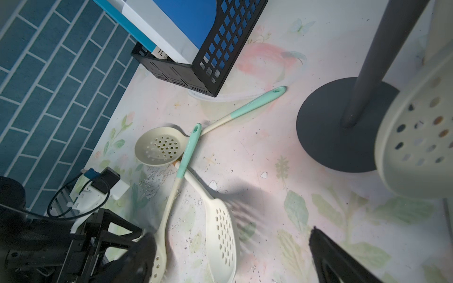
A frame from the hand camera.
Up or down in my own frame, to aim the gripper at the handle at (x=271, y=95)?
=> Up.
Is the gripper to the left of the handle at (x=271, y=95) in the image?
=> Yep.
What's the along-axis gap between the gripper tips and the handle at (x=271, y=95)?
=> 0.240 m.
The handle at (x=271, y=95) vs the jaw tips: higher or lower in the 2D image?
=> Higher.
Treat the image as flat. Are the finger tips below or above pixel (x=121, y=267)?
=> Above.
